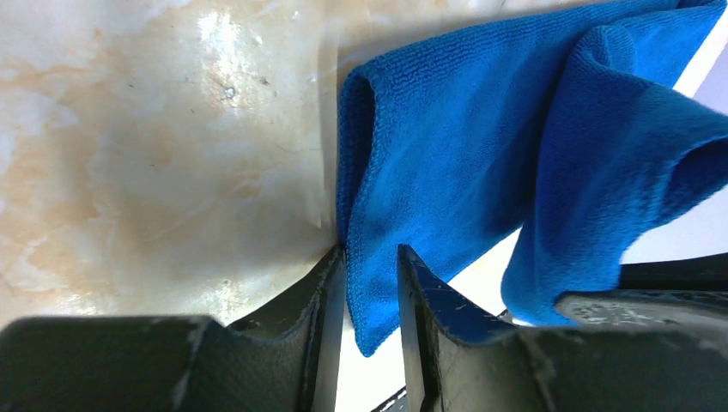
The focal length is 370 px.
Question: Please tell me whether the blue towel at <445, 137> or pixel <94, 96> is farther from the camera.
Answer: the blue towel at <445, 137>

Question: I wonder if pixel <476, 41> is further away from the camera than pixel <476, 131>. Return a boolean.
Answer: false

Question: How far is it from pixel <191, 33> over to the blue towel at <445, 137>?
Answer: 9.6 centimetres

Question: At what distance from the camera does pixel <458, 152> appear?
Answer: 15.7 centimetres

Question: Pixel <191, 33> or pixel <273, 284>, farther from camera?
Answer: pixel <273, 284>

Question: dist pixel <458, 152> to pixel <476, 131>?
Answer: 1.3 centimetres

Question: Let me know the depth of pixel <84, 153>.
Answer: 7.6 centimetres

